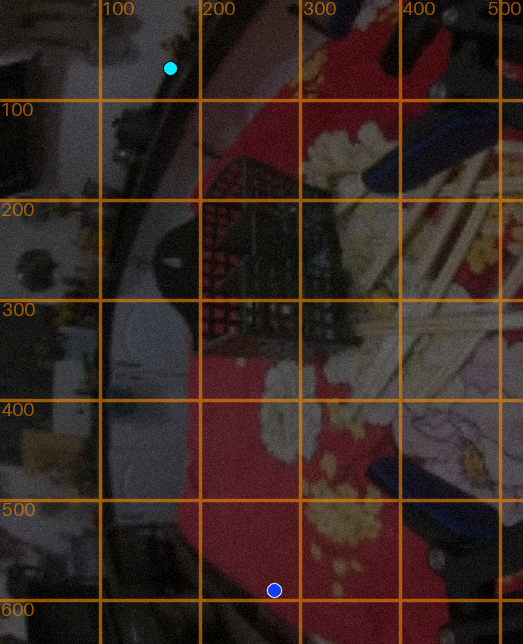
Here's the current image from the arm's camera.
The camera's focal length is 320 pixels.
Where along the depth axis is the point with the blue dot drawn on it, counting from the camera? 29.8 cm
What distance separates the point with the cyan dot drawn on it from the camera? 87.5 cm
